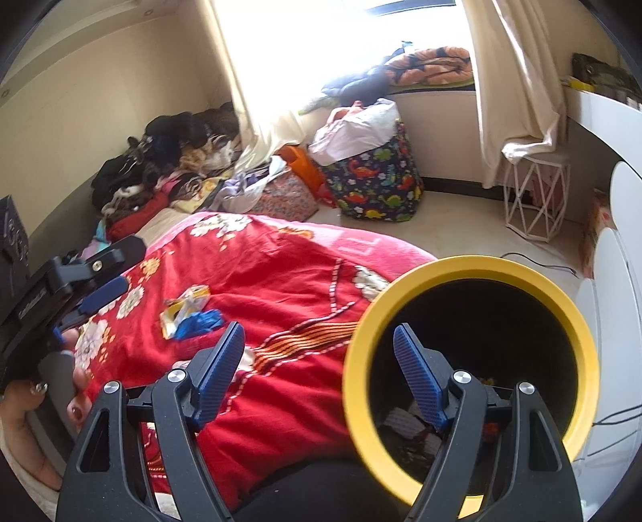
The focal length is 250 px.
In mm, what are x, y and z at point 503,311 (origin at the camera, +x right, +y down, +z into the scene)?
(229, 59, 240)

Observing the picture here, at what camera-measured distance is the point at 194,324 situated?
11.84 inches

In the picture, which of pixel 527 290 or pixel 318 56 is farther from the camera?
pixel 318 56

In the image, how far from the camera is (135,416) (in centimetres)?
5.7

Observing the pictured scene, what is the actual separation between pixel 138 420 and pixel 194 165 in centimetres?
181.9

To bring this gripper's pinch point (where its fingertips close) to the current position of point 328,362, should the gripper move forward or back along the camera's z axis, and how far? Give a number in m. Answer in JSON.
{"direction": "forward", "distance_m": 0.125}

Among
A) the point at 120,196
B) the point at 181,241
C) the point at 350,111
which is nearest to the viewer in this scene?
the point at 181,241

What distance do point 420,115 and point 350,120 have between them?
459 millimetres

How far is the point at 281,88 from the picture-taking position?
4.677ft

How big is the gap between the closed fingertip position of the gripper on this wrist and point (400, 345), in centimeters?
4.3

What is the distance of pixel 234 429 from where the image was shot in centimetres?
19.5

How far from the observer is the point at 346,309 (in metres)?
0.30

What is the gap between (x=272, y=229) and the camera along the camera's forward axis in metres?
0.47

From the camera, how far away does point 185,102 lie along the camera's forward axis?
1892 mm

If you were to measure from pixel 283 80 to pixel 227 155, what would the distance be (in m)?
0.71

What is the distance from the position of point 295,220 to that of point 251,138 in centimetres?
74.8

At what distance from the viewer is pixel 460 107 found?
92.9 centimetres

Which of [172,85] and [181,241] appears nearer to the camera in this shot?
[181,241]

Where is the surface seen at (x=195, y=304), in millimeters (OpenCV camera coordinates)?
(-202, 66, 361)

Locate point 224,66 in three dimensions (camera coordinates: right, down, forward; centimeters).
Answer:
(-72.2, -149.9, 131.3)

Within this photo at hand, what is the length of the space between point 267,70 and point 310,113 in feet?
1.60

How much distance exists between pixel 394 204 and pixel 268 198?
0.72 meters

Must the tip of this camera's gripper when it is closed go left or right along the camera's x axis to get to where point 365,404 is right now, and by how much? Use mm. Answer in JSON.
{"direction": "right", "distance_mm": 35}

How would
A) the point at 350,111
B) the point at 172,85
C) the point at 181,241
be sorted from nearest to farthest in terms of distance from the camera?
the point at 181,241
the point at 350,111
the point at 172,85

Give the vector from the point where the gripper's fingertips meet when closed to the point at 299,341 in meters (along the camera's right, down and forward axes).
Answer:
(-0.025, 0.055, 0.152)

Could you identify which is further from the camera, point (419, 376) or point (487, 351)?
point (487, 351)

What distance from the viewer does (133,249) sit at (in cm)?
12.1
